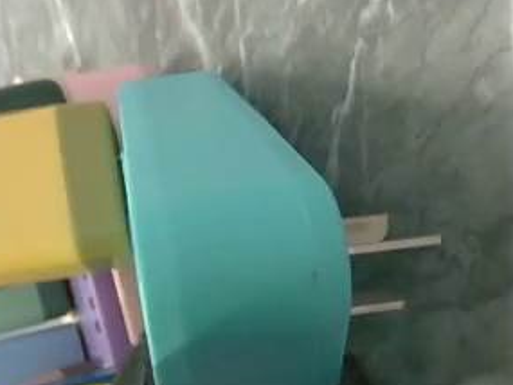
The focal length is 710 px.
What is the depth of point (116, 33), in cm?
28.5
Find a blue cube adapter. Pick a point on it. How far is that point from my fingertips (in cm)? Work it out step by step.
Where the fingertips would meet: at (256, 367), depth: about 14.9 cm
Blue cube adapter: at (238, 229), depth: about 10.6 cm
Ahead = object depth - fingertip depth = 10.6 - 14.9 = -4.3 cm
Right of the fingertips: about -0.1 cm
Down from the fingertips: about -2.6 cm
Straight-line distance = sqrt(ahead^2 + right^2 + down^2) = sqrt((-4.3)^2 + (-0.1)^2 + (-2.6)^2) = 5.0 cm
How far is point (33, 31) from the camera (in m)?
0.394
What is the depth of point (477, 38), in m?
0.128
